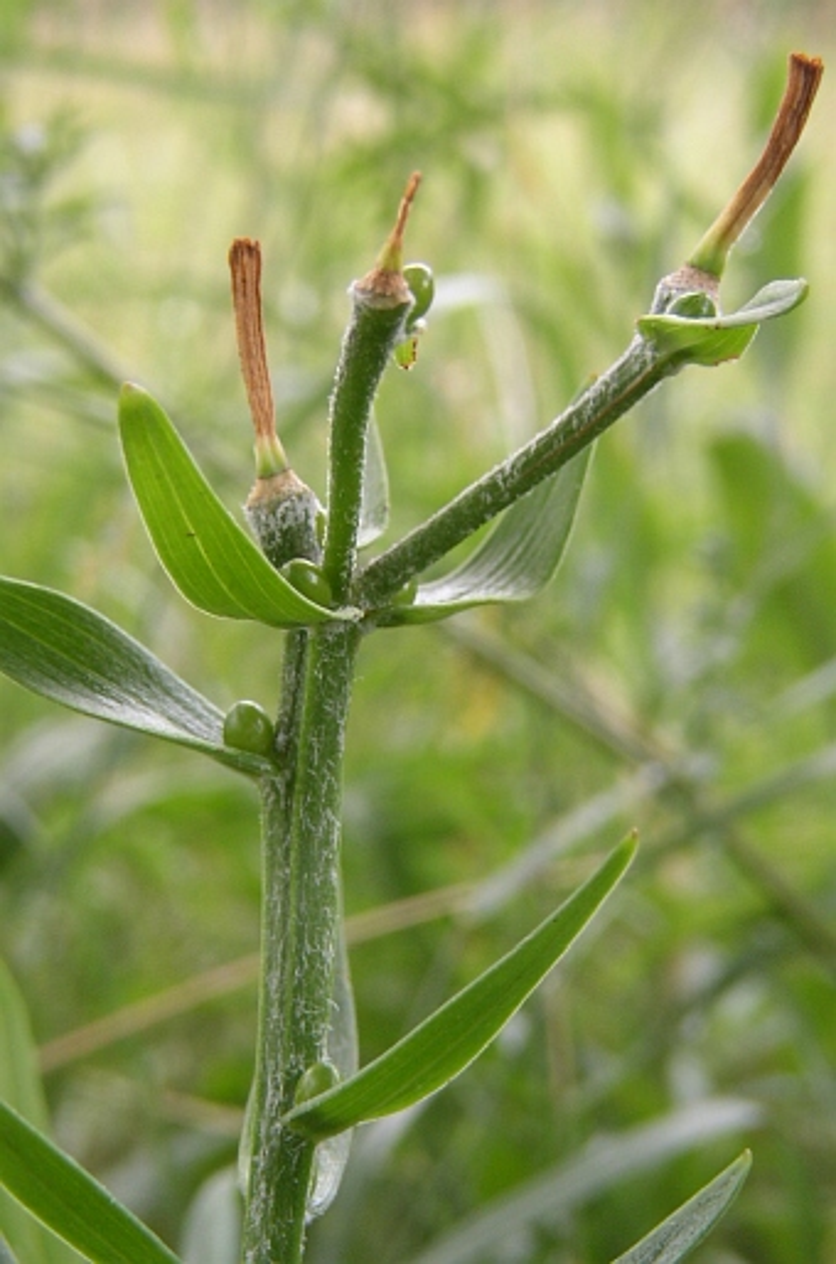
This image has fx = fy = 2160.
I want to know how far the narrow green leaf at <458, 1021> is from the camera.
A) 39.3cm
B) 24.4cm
B) 24.4cm

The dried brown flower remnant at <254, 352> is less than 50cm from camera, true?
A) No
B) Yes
B) Yes

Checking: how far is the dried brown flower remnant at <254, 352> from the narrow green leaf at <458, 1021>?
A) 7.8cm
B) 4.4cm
A) 7.8cm

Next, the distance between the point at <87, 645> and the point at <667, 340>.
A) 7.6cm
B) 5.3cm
A) 7.6cm

